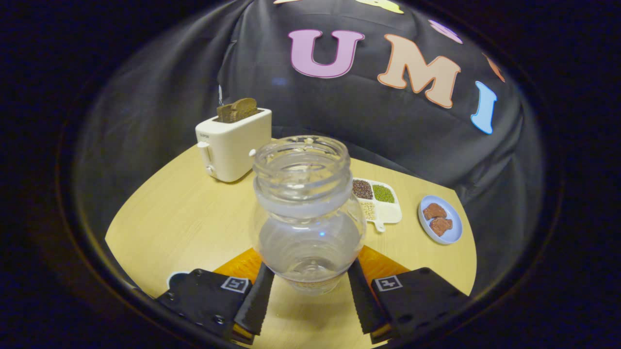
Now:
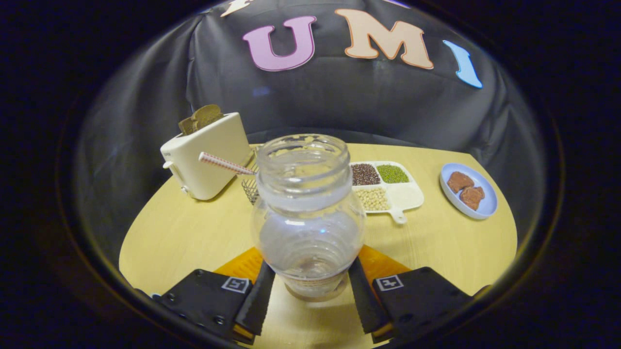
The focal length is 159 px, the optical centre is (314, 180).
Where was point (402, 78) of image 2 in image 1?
[418, 111]
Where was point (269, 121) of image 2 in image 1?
[289, 119]
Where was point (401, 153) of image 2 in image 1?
[394, 178]
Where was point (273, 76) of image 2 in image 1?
[304, 80]
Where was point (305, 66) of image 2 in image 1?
[337, 79]
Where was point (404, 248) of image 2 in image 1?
[378, 249]
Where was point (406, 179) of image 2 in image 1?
[392, 200]
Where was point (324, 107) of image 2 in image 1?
[342, 120]
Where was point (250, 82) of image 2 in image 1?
[282, 79]
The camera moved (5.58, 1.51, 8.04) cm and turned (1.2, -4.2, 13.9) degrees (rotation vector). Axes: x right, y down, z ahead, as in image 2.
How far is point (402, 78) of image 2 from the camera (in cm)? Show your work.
Same point in image 1: (418, 111)
Lens distortion: too large to triangulate
Depth ≈ 37.7 cm
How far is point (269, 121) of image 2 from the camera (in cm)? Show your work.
Same point in image 1: (289, 119)
Lens distortion: too large to triangulate
Depth ≈ 65.0 cm
